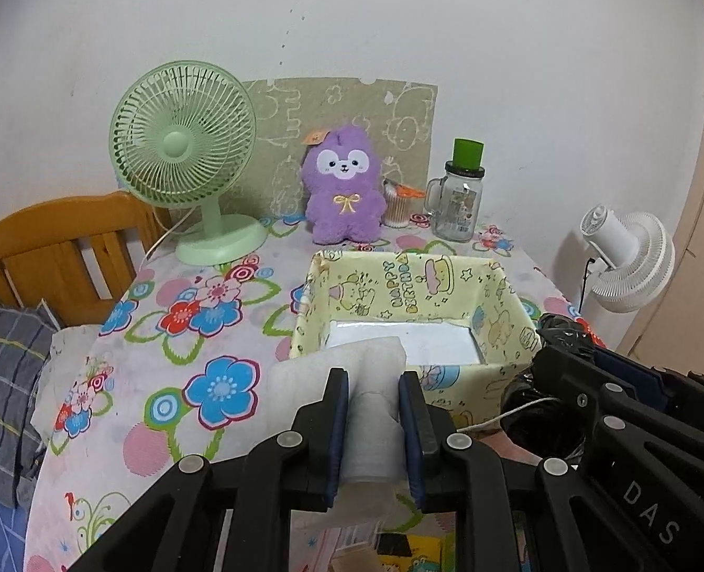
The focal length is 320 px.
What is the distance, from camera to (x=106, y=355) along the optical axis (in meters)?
0.320

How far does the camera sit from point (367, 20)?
0.447 metres

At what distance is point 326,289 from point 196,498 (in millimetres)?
286

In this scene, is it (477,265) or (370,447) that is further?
(477,265)

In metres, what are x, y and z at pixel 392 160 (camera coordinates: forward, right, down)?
(0.618, 0.080, -0.257)

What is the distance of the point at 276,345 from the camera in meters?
0.354

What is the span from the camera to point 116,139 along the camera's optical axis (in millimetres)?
320

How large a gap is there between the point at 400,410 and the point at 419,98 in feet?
2.025

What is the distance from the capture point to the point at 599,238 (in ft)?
1.928

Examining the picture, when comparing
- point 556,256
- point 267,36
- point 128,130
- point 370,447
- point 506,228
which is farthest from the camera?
point 556,256

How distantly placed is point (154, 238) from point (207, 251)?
21.8 cm

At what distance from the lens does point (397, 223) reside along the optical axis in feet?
2.017

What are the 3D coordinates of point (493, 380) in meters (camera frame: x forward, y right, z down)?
(0.206, 0.099, 0.066)

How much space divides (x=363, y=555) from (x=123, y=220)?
72.3 centimetres

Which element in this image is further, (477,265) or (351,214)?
(351,214)

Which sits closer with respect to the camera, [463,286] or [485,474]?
[485,474]

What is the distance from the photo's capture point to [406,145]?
1.979ft

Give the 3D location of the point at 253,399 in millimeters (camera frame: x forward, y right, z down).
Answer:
(292, -98, 110)

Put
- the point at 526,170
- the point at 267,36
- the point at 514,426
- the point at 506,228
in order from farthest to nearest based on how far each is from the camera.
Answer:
the point at 506,228 → the point at 526,170 → the point at 267,36 → the point at 514,426

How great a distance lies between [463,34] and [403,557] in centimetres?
77.1

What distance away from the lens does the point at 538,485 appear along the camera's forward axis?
0.057 m

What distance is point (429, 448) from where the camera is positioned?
0.073 meters

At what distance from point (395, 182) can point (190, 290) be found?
0.449m
